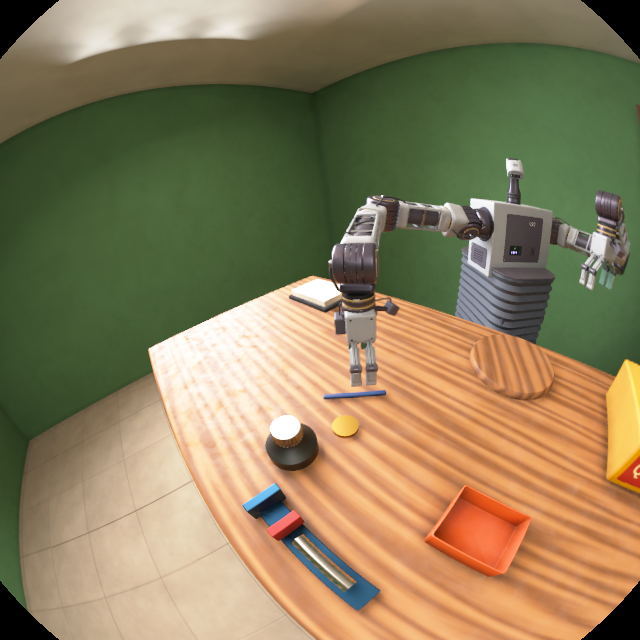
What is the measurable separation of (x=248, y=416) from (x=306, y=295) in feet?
2.08

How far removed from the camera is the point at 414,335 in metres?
0.81

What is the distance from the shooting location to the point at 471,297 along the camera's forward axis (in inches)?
39.09

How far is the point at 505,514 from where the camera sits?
24.5 centimetres

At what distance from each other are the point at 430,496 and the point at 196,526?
121.5cm

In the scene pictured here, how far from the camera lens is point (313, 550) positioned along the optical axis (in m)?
0.27

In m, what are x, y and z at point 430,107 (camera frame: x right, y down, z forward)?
(0.958, -1.843, 1.447)

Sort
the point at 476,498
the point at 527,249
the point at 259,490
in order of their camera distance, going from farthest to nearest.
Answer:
the point at 527,249 → the point at 259,490 → the point at 476,498

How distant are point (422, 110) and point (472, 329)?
205.1 centimetres

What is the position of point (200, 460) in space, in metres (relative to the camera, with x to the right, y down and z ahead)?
(-0.273, 0.322, 0.461)

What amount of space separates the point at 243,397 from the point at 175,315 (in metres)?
1.89

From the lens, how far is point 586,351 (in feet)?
4.02

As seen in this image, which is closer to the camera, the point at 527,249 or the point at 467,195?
the point at 527,249

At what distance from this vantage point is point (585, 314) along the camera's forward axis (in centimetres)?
117.6

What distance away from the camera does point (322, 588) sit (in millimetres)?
223

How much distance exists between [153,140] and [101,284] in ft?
4.33

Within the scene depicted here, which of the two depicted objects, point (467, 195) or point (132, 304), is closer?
point (467, 195)

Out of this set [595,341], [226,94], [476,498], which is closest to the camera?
[476,498]

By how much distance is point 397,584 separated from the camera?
0.696ft

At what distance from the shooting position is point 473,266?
35.71 inches

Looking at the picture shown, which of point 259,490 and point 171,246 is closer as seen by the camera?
point 259,490

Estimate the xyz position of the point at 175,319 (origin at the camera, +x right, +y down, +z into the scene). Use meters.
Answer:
(-1.384, -0.005, 2.109)

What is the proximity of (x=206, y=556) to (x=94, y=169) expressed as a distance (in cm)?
271.5
